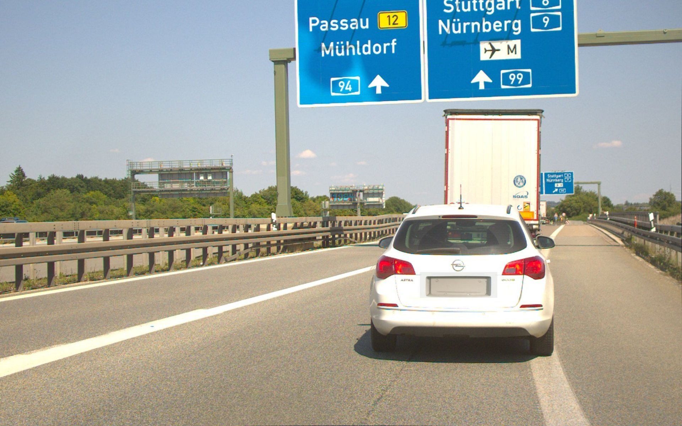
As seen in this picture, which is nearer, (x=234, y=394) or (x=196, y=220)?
(x=234, y=394)

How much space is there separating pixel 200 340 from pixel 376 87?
3084cm

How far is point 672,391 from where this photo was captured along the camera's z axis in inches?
395

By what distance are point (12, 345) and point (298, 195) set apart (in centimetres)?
3156

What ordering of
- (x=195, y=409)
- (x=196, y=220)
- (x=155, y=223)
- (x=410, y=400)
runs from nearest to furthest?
(x=195, y=409) → (x=410, y=400) → (x=155, y=223) → (x=196, y=220)

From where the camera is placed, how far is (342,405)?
908cm

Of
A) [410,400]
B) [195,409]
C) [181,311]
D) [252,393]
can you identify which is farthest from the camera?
[181,311]

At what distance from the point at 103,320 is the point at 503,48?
96.0 ft

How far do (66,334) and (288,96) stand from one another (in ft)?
101

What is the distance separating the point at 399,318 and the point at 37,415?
346 centimetres

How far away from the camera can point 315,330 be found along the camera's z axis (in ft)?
46.9

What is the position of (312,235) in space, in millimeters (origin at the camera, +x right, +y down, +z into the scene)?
(-899, 929, 41713)

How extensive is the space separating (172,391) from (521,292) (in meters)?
3.12

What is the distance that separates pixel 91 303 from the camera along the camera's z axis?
18072mm

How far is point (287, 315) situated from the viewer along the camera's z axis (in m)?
16.2

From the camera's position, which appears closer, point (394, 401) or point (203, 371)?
point (394, 401)

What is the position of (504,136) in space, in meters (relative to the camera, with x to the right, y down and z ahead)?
(4.40, -1.90, 32.23)

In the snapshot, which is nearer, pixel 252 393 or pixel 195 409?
pixel 195 409

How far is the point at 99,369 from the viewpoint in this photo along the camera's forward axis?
1076 centimetres

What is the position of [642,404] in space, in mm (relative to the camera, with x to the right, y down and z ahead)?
(2303, 1476, 9231)

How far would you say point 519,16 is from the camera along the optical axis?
42.3m

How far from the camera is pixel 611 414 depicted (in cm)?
891

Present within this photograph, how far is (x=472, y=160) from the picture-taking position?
3234cm
